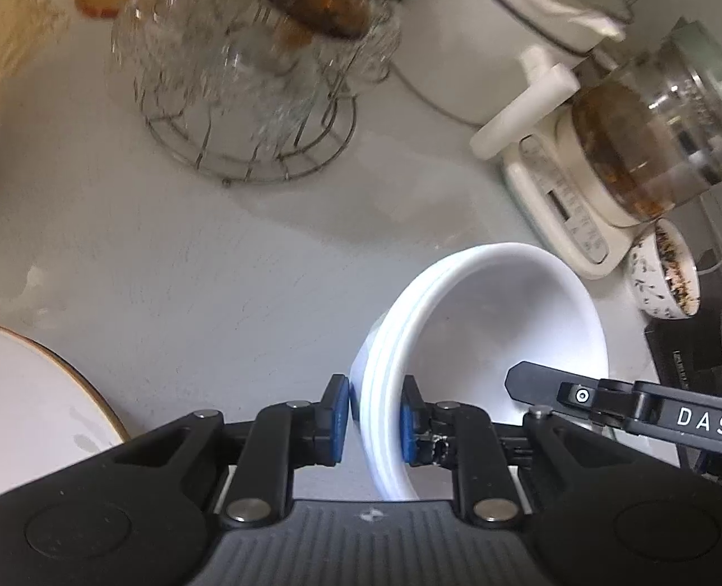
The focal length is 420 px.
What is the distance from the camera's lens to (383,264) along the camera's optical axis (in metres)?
0.290

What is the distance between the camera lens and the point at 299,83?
0.201 m

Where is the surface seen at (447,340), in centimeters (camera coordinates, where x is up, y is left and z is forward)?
(-2.2, -4.0, 19.3)

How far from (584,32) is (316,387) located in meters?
0.326

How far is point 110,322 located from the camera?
0.205m

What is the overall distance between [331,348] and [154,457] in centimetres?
18.1

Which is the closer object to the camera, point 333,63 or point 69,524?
point 69,524

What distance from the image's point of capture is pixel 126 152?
0.769 feet

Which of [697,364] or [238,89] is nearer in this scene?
[238,89]

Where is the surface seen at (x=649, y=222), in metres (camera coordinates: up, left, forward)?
(0.081, -0.333, 0.396)

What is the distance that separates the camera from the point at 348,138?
12.11 inches

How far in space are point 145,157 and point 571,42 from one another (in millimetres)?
326

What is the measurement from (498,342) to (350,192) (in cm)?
15.8

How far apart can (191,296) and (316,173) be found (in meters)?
0.124

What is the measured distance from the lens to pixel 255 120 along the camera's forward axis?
0.203m

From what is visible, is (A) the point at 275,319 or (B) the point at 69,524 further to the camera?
(A) the point at 275,319

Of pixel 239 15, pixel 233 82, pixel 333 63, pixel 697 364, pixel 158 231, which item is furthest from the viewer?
pixel 697 364

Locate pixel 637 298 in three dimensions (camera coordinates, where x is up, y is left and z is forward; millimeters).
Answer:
(-8, -311, 401)

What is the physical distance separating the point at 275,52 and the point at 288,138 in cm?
10.2

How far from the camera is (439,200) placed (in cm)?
32.9

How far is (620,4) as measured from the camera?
0.794 feet

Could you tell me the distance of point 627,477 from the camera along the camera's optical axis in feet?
0.196

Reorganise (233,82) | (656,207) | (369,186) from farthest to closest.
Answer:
(656,207), (369,186), (233,82)
